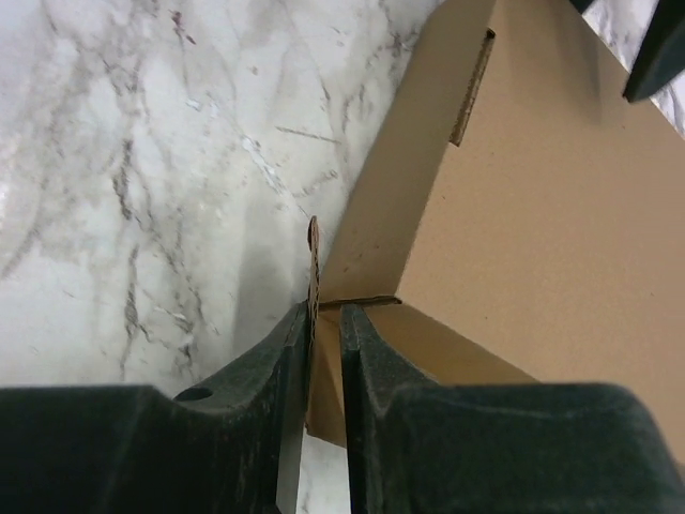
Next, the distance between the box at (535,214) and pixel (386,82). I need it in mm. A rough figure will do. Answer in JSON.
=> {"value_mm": 109}
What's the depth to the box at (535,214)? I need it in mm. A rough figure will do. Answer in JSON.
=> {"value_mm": 163}
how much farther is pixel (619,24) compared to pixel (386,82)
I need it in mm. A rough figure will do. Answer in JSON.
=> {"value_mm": 134}
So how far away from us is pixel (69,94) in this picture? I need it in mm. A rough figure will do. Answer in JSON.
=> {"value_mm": 149}
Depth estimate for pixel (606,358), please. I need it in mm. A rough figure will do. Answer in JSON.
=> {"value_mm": 174}
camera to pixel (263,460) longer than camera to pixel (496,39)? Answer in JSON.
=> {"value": false}
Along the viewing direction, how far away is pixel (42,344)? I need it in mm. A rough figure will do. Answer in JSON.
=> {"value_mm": 137}
